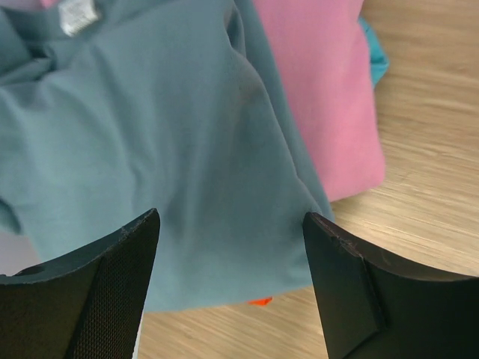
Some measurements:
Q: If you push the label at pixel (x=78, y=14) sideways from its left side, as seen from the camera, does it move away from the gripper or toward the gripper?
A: Toward the gripper.
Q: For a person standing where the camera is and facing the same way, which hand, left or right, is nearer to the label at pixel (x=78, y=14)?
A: Left.
